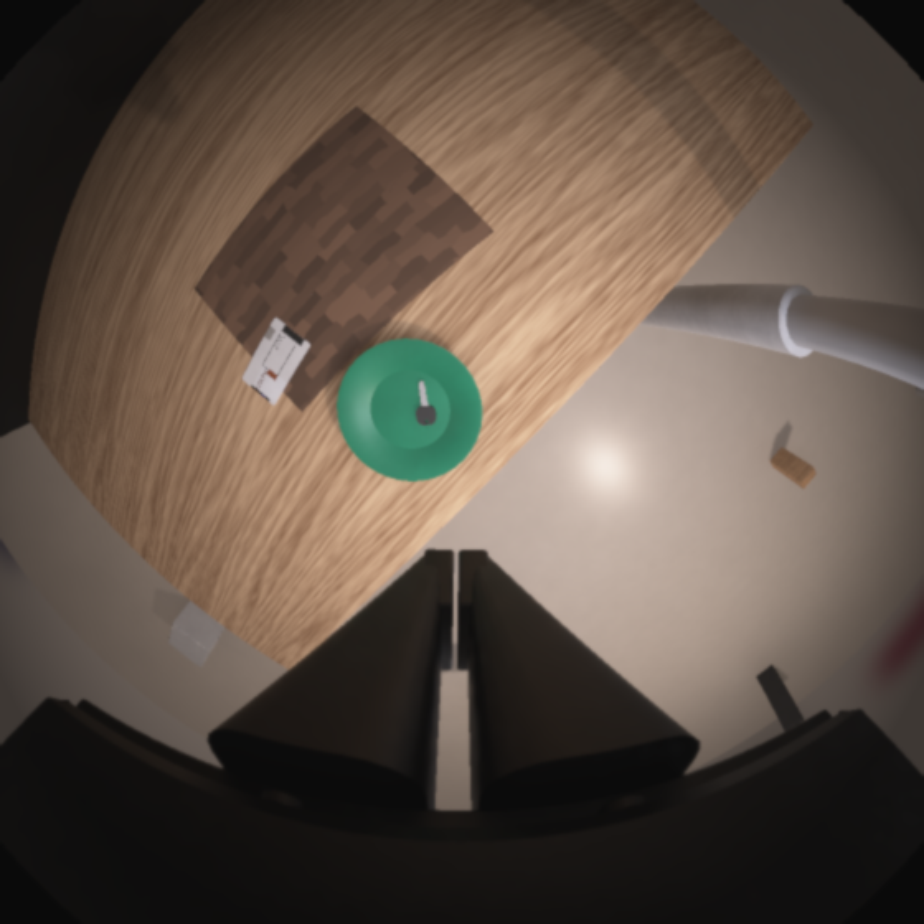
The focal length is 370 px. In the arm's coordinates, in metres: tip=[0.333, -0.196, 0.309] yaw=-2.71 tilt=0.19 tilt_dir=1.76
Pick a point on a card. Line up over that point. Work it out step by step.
Card: at (276, 360)
Where the gripper would land: (472, 383)
Gap right in the picture ~ -0.215 m
Gap up in the picture ~ 0.025 m
Picture right, in the arm's axes = (cos(yaw), sin(yaw)) = (cos(-2.71), sin(-2.71)) = (-0.908, -0.418)
Picture up, in the arm's axes = (-sin(yaw), cos(yaw)) = (0.418, -0.908)
Move = gap right * picture right + gap up * picture up = -0.215 * (-0.908, -0.418) + 0.025 * (0.418, -0.908) = (0.206, 0.067) m
Target = tip + move = (0.333, -0.196) + (0.206, 0.067) = (0.539, -0.129) m
Length of the move = sqrt(0.206**2 + 0.067**2) = 0.217 m
Lined up already (within 0.02 m)? 0.217 >= 0.02, so no
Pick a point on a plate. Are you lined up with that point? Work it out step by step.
Plate: at (395, 401)
Where the gripper would land: (472, 383)
Gap right in the picture ~ -0.080 m
Gap up in the picture ~ -0.023 m
Picture right, in the arm's axes = (cos(yaw), sin(yaw)) = (cos(-2.71), sin(-2.71)) = (-0.908, -0.418)
Picture up, in the arm's axes = (-sin(yaw), cos(yaw)) = (0.418, -0.908)
Move = gap right * picture right + gap up * picture up = -0.080 * (-0.908, -0.418) + (-0.023) * (0.418, -0.908) = (0.063, 0.054) m
Target = tip + move = (0.333, -0.196) + (0.063, 0.054) = (0.396, -0.142) m
Length of the move = sqrt(0.063**2 + 0.054**2) = 0.083 m
Lined up (within 0.02 m)? 0.083 >= 0.02, so no
